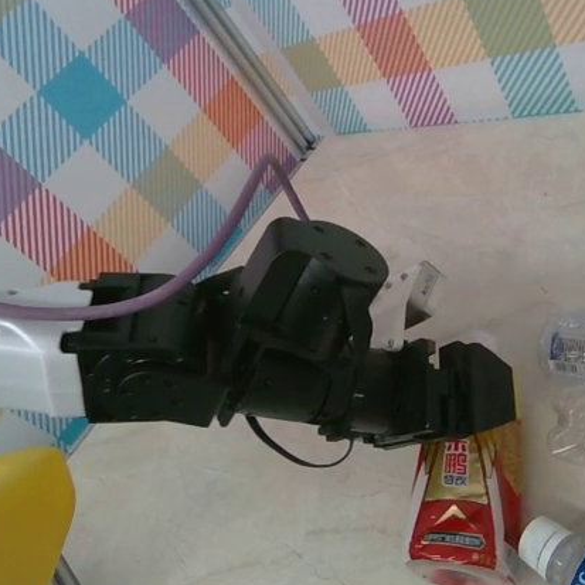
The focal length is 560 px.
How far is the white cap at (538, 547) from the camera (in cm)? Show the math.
Real size ≈ 2.9 cm
Edge pixels: (529, 564), (554, 521)
Apparent size = √((554 − 529)² + (564 − 521)²) = 50 px
Distance = focal length × real size / apparent size = 560 × 2.9 / 50 = 32.5 cm
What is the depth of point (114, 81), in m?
0.809
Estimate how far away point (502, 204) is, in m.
0.606
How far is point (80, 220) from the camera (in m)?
0.796
